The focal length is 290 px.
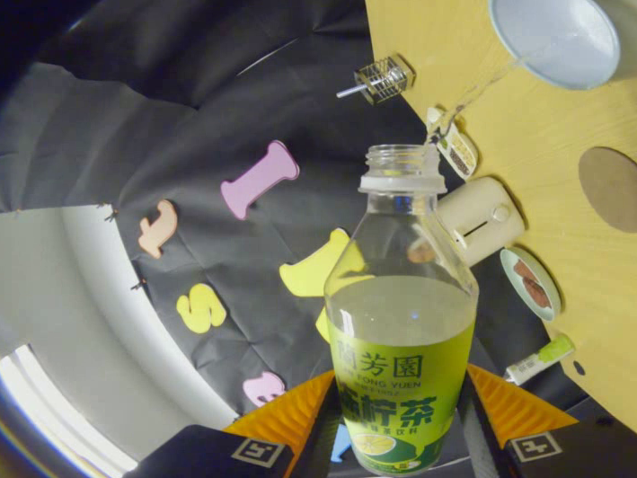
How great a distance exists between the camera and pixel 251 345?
101.4cm

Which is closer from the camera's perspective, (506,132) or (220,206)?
(506,132)

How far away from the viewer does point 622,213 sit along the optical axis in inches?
7.21

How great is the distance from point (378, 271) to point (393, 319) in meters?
0.019

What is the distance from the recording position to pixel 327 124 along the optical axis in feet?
2.624

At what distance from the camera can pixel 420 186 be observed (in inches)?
3.66

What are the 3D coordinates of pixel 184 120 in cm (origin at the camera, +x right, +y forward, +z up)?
(-60.5, 101.9, 55.2)

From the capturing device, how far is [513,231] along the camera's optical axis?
1.423ft

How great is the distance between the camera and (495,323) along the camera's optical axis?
668 millimetres

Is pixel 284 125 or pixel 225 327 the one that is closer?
pixel 284 125

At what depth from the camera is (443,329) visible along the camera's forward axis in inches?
3.27

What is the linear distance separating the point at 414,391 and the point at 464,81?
51.9cm

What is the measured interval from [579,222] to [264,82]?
3.339ft

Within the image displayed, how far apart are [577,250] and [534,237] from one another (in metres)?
0.156

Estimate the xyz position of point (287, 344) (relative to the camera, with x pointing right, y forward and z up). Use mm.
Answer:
(-125, 950, -414)

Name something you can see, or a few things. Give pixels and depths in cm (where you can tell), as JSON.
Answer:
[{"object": "uncapped clear bottle", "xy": [402, 298]}, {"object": "round brown coaster", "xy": [617, 188], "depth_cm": 17.3}, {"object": "small round dish", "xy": [530, 283], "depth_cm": 51.4}, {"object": "white cup", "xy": [577, 29]}, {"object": "green-tipped tube", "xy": [541, 358], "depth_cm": 42.8}, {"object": "tea-bag tag", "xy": [457, 149]}]

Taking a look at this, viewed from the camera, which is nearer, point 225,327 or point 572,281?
point 572,281

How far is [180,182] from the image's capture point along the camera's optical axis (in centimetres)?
104.7
